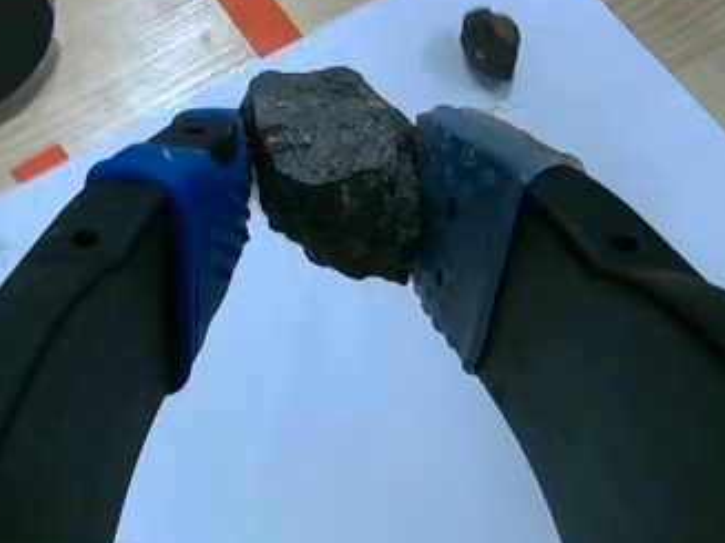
How much jaw opening does the dark rock located at column 331, row 156 require in mm? Number only.
28
